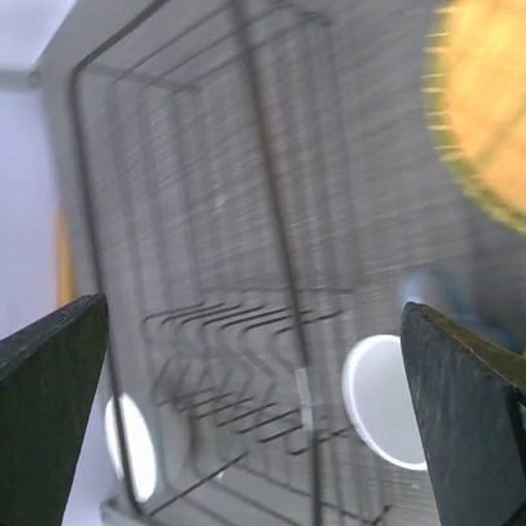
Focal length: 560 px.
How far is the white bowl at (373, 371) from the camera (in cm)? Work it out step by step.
True span ≈ 6.6 cm
Opposite edges: (365, 340), (391, 464)
Span in the image = √((391 - 365)² + (464 - 340)²) = 127 px
Depth = focal length × true span / span in the image = 560 × 6.6 / 127 = 29.1 cm
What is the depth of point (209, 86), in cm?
52.5
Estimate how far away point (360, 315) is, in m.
0.410
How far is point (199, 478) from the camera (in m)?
0.637
